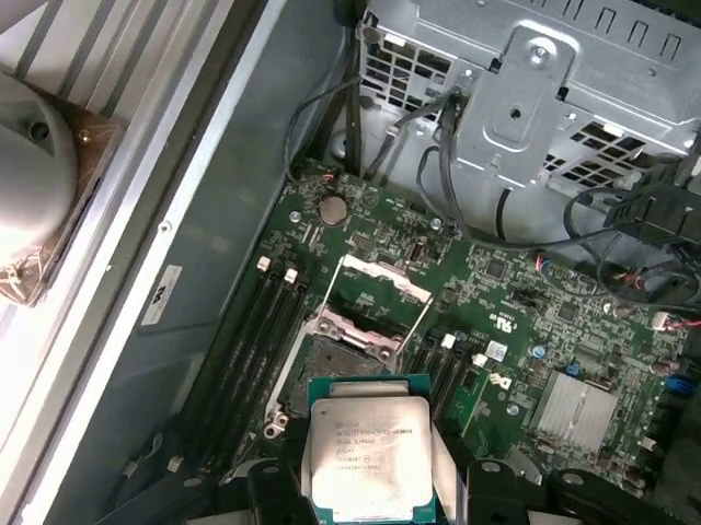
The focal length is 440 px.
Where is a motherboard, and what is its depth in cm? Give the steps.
Location: (358, 284)
Opposite edges: (232, 302), (653, 477)
Size in the image = √((653 - 232)² + (477 - 302)²) = 456 px
True size ≈ 31.6 cm
Depth = focal length × true size / size in the image = 440 × 31.6 / 456 = 30.5 cm
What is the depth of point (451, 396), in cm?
29.6
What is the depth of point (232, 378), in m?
0.30
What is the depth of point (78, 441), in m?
0.16
